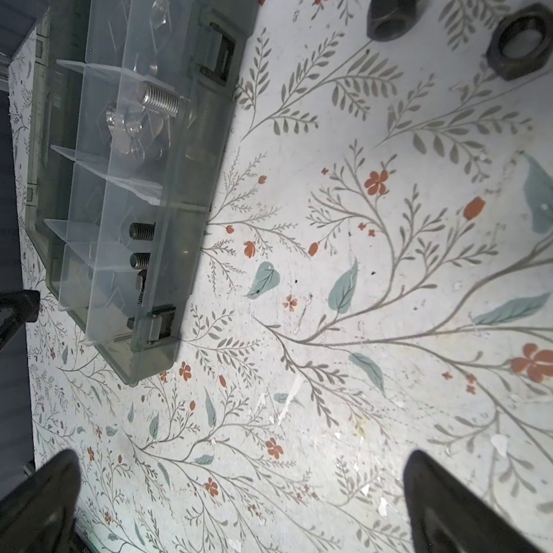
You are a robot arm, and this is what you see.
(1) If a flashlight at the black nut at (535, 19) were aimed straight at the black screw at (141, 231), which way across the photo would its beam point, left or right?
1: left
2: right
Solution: 1: left
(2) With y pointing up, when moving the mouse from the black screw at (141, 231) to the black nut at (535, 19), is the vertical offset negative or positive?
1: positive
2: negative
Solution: 1: positive
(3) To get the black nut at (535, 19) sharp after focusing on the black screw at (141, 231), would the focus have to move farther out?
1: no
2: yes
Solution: 1: no
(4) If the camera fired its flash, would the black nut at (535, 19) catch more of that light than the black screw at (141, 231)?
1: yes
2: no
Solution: 1: yes
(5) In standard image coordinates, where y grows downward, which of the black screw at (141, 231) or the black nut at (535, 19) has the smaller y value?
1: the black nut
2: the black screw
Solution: 1: the black nut
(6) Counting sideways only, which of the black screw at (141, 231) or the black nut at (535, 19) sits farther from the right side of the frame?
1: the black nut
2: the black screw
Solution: 2: the black screw
